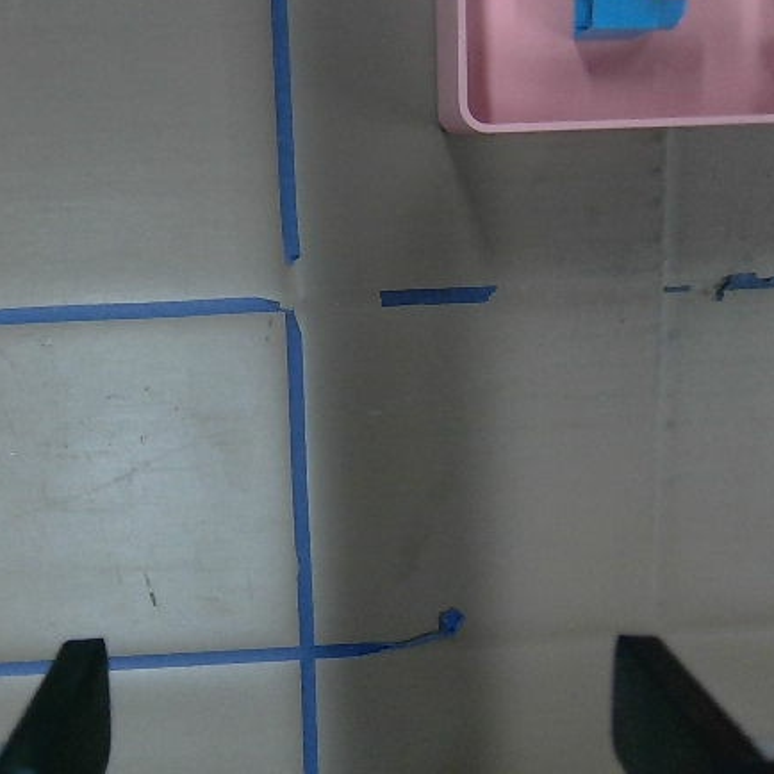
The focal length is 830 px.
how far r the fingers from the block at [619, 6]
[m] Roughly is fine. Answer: Approximately 0.43m.
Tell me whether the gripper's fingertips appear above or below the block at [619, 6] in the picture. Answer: Below.
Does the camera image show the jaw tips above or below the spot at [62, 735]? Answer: Above.
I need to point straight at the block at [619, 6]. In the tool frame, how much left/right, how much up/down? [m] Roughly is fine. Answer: Right by 0.16m; up by 0.21m.
